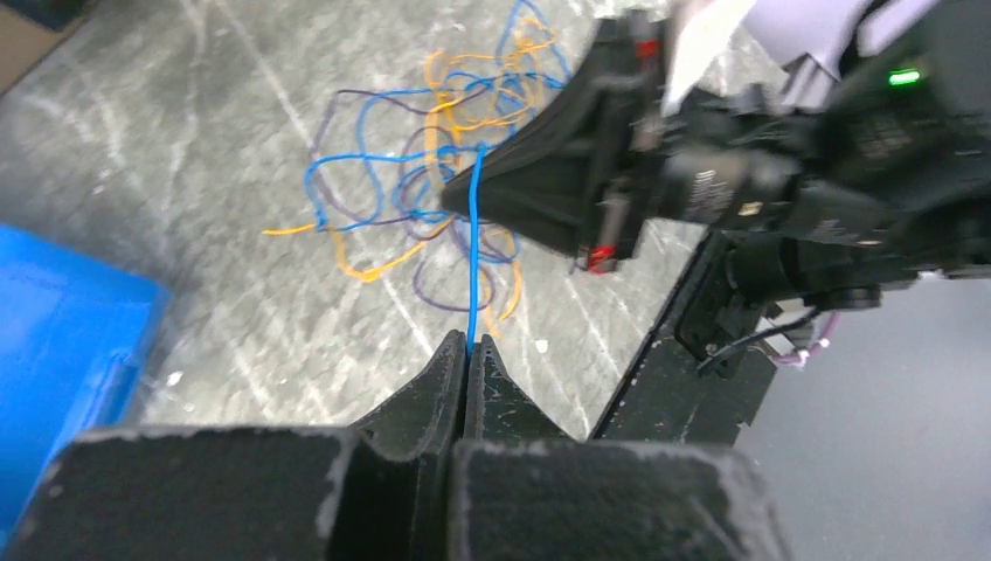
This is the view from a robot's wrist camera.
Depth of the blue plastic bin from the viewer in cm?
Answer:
28.2 cm
